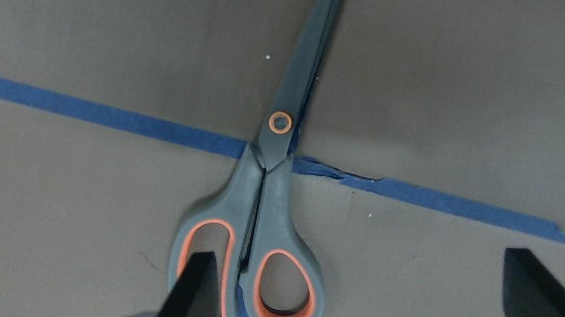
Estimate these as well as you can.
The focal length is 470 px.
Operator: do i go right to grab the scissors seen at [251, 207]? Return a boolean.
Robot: false
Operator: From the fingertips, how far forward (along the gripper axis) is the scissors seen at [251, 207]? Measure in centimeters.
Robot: 7.5
